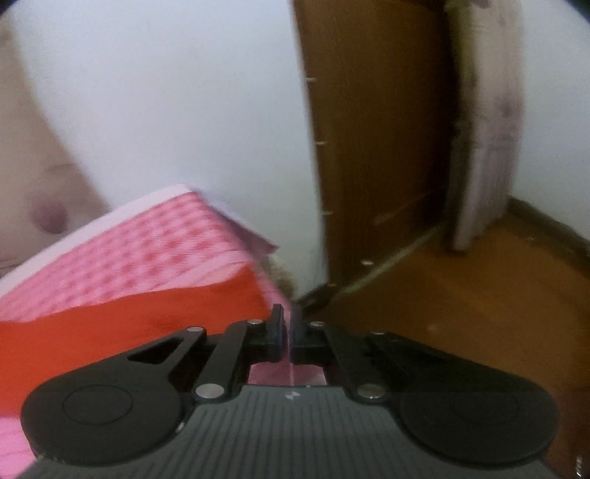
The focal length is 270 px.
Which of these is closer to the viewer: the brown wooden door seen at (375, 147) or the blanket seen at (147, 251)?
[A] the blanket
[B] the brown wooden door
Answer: A
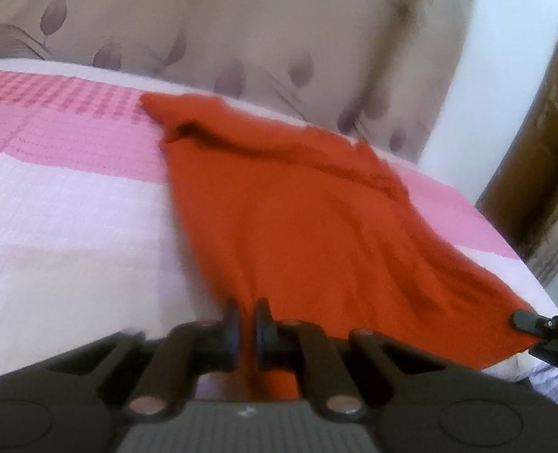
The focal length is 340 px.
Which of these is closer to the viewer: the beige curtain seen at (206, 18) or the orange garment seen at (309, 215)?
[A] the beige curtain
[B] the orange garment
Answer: B
